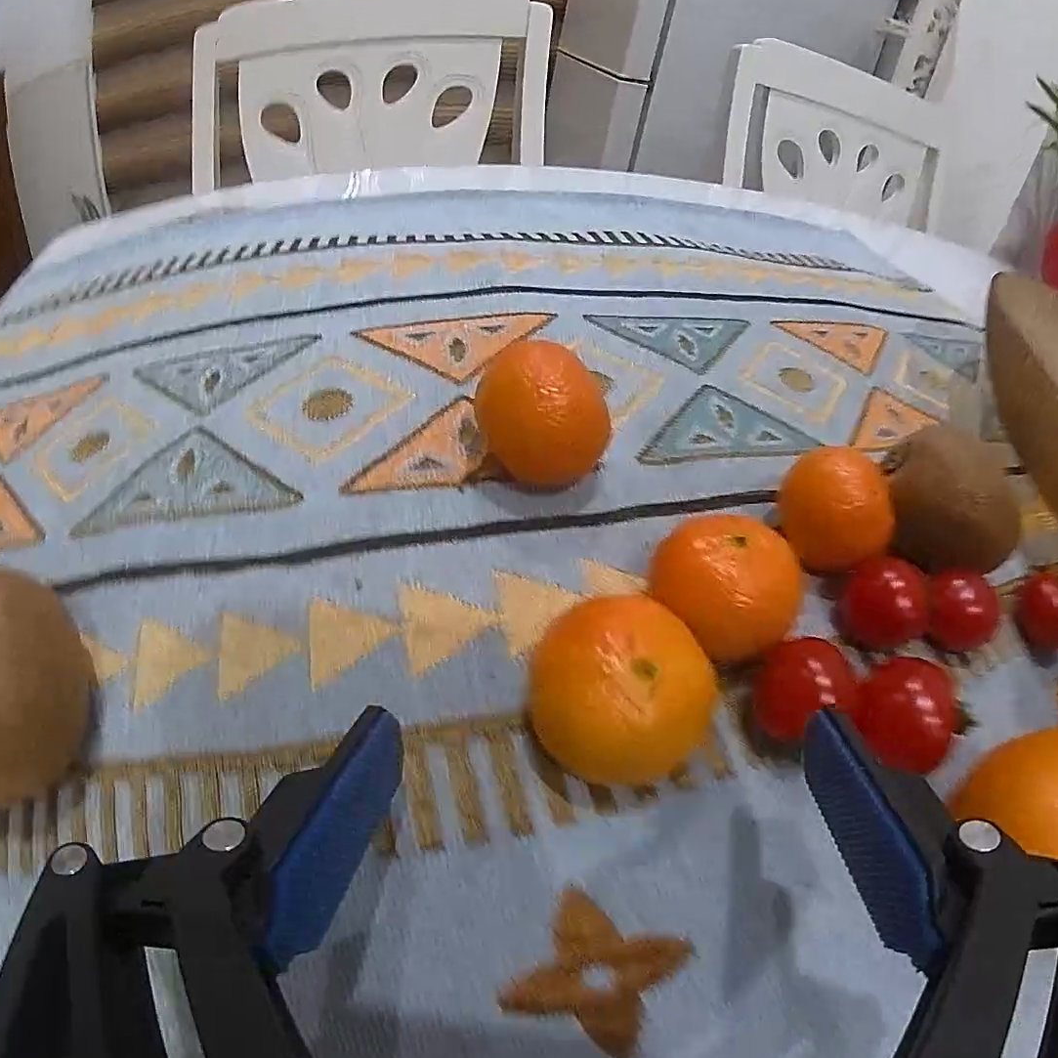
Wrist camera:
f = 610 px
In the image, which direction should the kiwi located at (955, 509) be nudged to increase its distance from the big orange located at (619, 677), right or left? right
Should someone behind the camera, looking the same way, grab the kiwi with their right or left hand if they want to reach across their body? left
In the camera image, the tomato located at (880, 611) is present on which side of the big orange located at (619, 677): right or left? right
